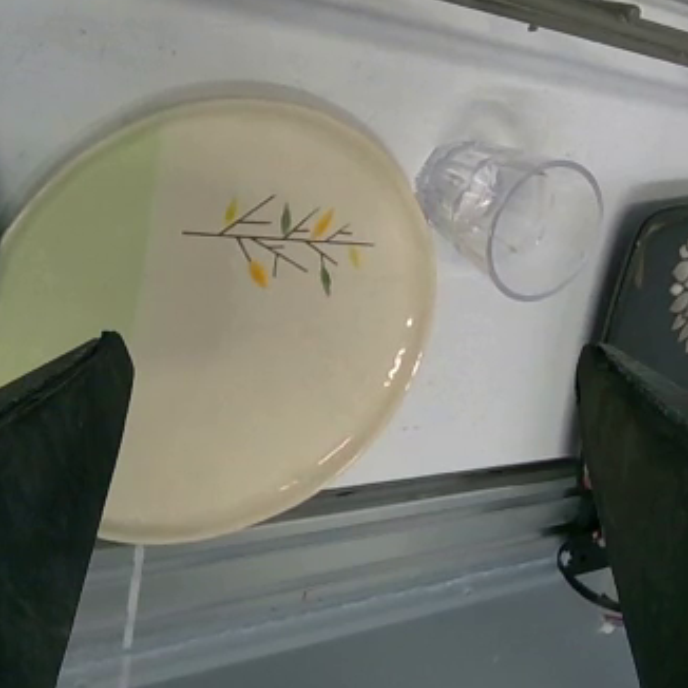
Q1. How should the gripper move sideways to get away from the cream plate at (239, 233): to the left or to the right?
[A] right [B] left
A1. A

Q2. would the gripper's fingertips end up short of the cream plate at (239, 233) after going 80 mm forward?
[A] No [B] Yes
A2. B

